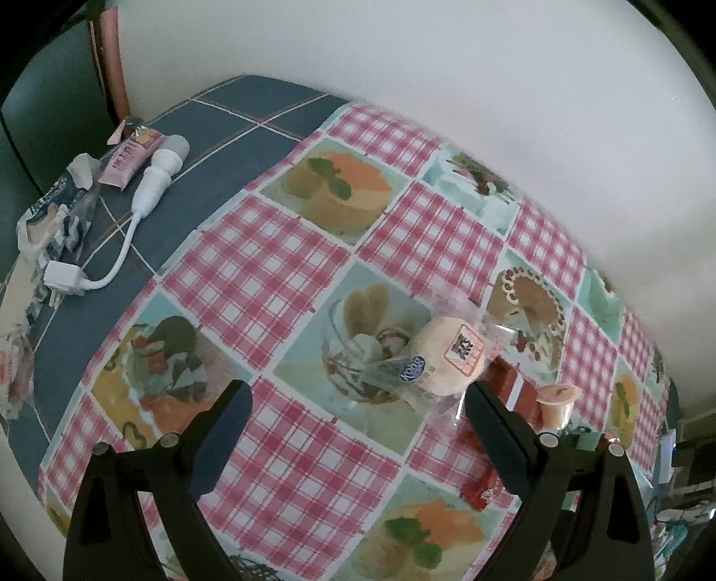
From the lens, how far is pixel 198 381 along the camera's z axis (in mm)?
173

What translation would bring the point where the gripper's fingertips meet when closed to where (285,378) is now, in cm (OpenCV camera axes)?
(-5.1, 1.5, 5.6)

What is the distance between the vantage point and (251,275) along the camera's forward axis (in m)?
0.210

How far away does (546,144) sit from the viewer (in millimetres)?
245

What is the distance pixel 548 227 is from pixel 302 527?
40.2 cm

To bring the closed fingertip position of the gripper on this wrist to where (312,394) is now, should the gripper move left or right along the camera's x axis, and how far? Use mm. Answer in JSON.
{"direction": "left", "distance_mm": 31}

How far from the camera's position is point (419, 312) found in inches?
8.88

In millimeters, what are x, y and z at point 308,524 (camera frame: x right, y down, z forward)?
(-34, 153, 147)

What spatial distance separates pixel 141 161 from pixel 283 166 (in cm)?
18.7

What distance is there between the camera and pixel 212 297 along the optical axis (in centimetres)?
19.8

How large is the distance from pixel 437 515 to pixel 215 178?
379 mm

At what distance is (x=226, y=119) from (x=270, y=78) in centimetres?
17.2

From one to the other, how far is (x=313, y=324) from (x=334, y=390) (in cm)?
5.2

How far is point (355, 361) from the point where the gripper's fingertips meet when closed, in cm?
7.1

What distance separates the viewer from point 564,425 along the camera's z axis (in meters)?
0.187

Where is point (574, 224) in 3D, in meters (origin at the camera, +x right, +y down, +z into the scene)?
(0.315, -0.121, 0.292)

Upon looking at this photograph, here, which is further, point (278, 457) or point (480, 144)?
point (480, 144)

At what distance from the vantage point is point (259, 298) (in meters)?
0.205

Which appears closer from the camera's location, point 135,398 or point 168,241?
point 135,398

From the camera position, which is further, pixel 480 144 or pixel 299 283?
pixel 480 144

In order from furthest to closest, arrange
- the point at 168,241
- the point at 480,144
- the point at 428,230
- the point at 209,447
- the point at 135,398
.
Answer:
the point at 480,144 > the point at 428,230 > the point at 168,241 > the point at 135,398 > the point at 209,447

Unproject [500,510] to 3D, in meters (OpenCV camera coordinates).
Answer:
(0.126, 0.179, 0.169)

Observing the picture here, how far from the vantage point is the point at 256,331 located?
19.5 cm

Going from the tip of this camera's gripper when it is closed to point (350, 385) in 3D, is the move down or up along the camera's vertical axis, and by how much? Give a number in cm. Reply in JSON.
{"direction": "down", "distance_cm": 2.1}

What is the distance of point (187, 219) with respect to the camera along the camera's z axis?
0.220 meters

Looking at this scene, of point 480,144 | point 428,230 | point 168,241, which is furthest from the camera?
point 480,144

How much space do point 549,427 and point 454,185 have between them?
0.273m
